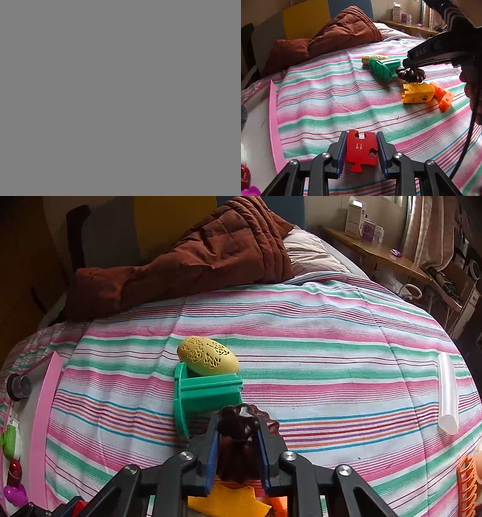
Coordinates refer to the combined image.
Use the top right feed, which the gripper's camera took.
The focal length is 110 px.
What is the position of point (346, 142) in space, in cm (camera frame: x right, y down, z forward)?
(-1.5, 4.2, 9.7)

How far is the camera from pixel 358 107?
17.6 cm

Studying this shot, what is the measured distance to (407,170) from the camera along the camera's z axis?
0.05m

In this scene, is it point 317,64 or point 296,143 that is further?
point 317,64

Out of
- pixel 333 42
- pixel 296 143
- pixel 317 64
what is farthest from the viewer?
pixel 333 42

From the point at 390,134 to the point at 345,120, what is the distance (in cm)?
6.9

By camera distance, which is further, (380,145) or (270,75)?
(270,75)

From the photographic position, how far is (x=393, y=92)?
0.659 feet

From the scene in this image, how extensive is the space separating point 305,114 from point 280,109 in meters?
0.07

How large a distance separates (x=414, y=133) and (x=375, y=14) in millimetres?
1331

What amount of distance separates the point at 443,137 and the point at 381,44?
381 mm

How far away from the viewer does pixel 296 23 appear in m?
0.59

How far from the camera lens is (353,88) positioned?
20.9 cm

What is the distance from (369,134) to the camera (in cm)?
10.8

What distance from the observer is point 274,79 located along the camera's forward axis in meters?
0.28

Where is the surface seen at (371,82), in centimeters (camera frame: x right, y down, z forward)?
(2.1, -3.2, 22.5)

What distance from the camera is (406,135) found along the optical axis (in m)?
0.14
